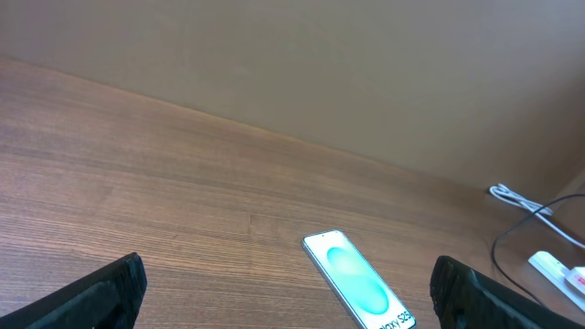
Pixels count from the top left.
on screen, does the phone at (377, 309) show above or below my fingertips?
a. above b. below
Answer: b
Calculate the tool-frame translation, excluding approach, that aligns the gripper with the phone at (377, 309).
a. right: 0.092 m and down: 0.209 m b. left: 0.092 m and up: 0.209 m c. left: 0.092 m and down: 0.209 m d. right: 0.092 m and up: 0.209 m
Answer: a
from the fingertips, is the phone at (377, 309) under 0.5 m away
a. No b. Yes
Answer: b
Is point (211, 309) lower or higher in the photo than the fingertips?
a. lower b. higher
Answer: a
